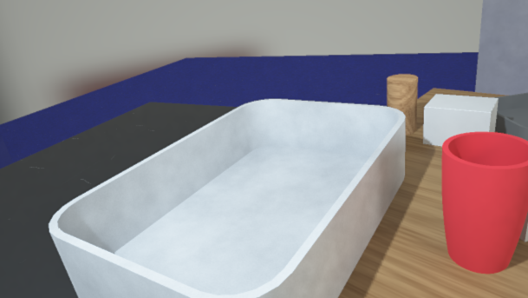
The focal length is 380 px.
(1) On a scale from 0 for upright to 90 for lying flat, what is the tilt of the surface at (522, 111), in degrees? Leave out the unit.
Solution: 88
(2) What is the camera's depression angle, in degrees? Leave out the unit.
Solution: 24
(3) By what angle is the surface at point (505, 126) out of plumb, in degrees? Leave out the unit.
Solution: 0
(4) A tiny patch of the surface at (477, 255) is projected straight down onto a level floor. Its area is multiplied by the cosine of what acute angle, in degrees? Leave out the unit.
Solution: 82
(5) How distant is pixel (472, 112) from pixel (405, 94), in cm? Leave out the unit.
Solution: 7.0
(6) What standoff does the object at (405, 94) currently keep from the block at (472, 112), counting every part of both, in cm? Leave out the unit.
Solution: 1.6
